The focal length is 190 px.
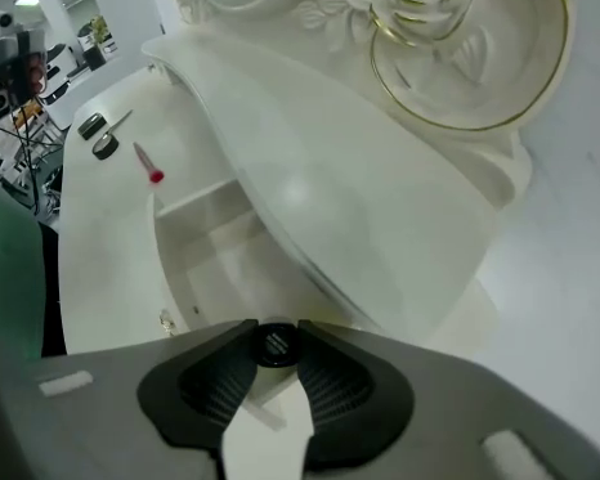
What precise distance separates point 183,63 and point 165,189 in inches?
7.09

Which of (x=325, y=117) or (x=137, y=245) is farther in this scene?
(x=137, y=245)

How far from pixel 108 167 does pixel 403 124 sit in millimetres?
397

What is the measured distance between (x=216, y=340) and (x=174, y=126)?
33.2 centimetres

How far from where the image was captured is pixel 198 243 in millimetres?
183

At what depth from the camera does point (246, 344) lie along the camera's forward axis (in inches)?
3.67

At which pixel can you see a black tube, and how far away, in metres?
(278, 345), 0.101 metres

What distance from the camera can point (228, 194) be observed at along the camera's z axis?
166 mm

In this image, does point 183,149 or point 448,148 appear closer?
point 448,148

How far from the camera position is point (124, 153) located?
0.223 metres

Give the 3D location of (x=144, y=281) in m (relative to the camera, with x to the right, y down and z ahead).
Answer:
(-0.169, 0.049, 0.174)

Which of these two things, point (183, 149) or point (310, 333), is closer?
point (310, 333)

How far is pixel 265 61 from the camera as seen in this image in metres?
0.171

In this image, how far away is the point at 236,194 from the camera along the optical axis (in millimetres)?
170

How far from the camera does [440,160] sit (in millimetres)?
121

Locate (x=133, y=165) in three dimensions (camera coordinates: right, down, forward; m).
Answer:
(-0.251, -0.111, 0.219)

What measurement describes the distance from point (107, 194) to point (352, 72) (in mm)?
342

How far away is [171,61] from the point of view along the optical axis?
0.177 m

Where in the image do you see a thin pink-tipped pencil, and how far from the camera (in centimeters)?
[148, 162], 22.2 centimeters
